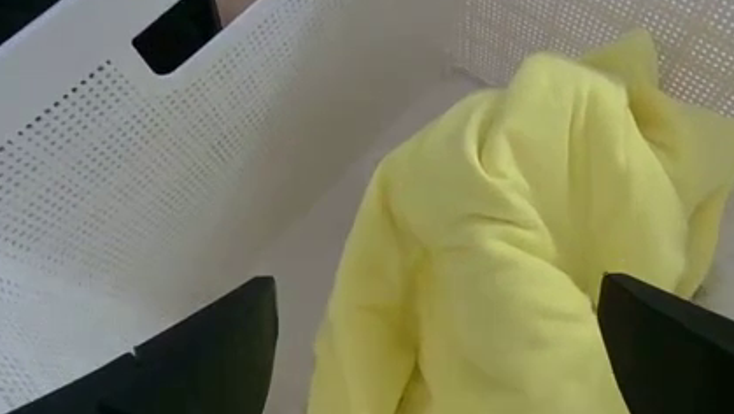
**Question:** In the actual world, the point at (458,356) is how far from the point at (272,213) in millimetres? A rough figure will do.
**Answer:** 168

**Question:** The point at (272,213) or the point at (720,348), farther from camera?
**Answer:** point at (272,213)

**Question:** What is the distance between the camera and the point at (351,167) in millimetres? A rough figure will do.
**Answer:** 384

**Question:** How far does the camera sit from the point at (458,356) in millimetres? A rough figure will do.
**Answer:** 219

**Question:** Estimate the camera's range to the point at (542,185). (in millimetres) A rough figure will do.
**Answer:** 209

